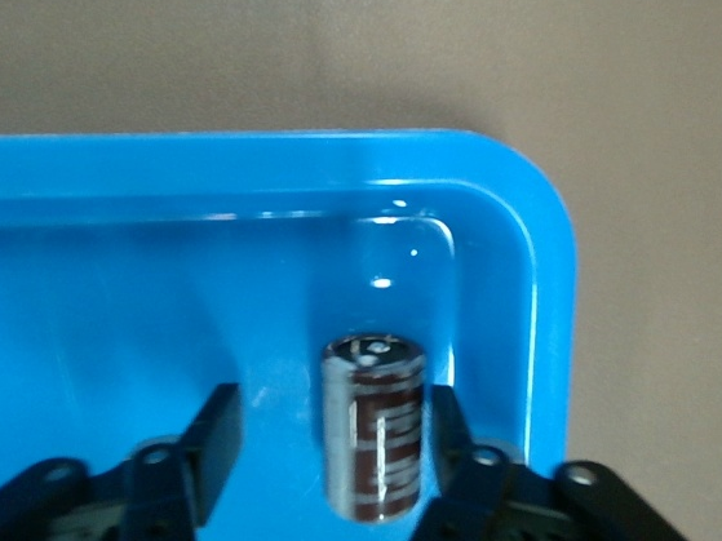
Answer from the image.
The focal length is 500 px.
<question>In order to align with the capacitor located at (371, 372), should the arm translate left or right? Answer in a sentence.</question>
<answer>For the capacitor located at (371, 372), it's right.</answer>
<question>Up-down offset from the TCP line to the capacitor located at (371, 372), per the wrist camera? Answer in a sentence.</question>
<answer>Jog 2.9 cm up.</answer>
